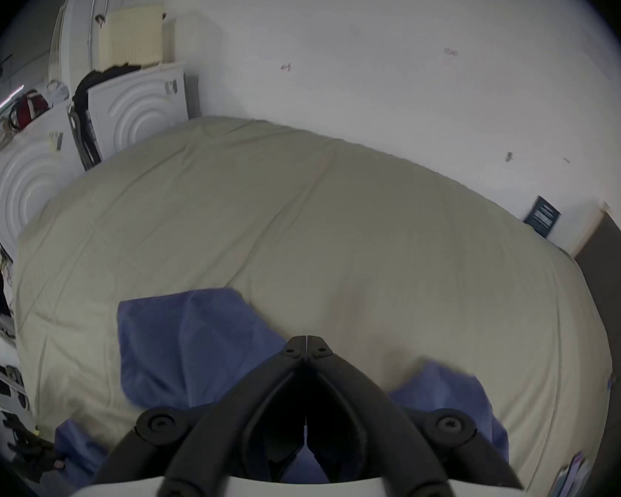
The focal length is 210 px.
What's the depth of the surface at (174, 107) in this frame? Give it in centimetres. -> That's 81.5 cm.
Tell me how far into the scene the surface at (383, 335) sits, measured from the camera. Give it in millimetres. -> Maybe 223 mm.
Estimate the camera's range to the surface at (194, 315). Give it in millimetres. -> Around 210 mm.
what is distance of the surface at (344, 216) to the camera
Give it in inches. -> Its depth is about 14.4 in.
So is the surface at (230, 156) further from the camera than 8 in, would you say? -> Yes
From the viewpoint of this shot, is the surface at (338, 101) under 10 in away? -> No
